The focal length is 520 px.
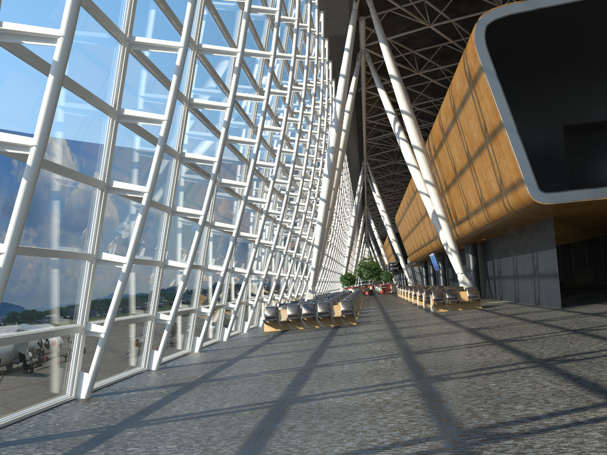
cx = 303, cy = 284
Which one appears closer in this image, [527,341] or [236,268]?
[527,341]

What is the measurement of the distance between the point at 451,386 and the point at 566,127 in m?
17.0

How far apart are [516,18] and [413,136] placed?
981 centimetres

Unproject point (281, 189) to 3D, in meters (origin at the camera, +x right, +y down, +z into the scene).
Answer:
(-0.93, -4.06, 22.46)

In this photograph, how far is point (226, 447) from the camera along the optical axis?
482 centimetres

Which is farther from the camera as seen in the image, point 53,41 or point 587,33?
point 587,33

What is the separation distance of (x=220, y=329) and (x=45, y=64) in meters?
10.7

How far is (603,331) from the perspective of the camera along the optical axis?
34.6 ft

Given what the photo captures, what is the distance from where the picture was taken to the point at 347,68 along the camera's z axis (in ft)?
77.8

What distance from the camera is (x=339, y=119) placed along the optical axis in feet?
79.2

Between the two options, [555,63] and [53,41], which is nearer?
[53,41]

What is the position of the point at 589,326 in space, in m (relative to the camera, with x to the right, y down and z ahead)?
(6.32, 0.94, 11.55)

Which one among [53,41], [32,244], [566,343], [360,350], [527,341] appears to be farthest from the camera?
[360,350]

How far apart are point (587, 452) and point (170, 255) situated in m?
9.11

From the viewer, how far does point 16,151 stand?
5.33 m

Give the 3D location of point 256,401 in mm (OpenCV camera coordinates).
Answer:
(-607, 1511, 6736)

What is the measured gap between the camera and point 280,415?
585 centimetres

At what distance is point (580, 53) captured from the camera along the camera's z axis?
17318 millimetres

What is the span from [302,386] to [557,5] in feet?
42.0

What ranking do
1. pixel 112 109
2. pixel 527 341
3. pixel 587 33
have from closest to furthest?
1. pixel 112 109
2. pixel 527 341
3. pixel 587 33

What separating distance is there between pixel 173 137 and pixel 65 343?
15.6ft

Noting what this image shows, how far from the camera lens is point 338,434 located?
4.91m

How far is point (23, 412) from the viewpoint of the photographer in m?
7.03
